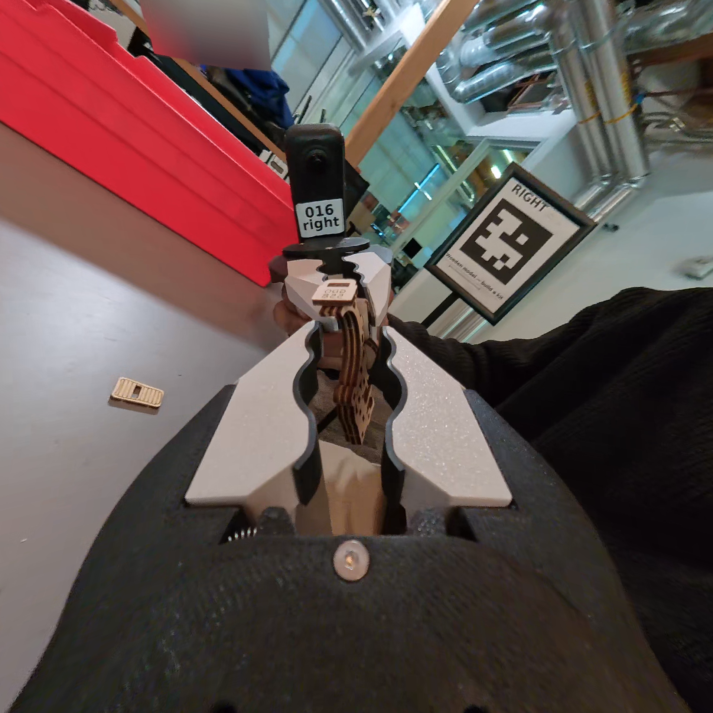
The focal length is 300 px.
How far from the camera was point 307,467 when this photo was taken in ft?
0.23

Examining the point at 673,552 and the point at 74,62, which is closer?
the point at 673,552

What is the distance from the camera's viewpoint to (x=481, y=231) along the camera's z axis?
29.83 inches

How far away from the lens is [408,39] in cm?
317.2

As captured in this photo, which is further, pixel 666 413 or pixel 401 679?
pixel 666 413

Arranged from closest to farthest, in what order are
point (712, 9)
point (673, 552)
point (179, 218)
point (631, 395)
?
point (673, 552), point (631, 395), point (179, 218), point (712, 9)

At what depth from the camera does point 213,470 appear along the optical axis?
6.9cm

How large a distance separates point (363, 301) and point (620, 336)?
0.29 meters

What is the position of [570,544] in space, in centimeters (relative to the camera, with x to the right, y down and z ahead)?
(4.0, 3.5, 5.6)

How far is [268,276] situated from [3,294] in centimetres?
24.5

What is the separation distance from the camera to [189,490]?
6.5 cm

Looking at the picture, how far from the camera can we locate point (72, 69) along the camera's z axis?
238 millimetres

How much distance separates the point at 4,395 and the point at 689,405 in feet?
1.37

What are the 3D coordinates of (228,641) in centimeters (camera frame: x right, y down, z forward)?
(-1.8, 4.0, 4.2)

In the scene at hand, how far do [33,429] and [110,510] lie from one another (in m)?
0.05

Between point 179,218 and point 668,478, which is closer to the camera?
point 668,478

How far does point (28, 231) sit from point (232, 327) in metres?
0.14

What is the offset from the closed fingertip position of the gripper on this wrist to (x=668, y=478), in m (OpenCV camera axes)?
(0.225, 0.102, 0.063)

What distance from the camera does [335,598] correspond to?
46mm

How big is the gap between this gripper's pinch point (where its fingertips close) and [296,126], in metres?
0.17

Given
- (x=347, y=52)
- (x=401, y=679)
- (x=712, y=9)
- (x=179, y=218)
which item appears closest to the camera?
(x=401, y=679)

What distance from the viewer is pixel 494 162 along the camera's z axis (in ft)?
12.43

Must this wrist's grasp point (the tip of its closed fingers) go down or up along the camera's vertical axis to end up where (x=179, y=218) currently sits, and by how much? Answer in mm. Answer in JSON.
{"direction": "up", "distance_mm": 134}

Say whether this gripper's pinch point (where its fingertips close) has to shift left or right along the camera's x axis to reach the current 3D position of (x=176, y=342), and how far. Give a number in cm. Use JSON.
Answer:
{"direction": "left", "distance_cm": 13.0}

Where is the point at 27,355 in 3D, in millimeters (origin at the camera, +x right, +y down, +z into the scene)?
(-157, -1, 143)

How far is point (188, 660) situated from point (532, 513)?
0.06m

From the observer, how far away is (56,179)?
25.3cm
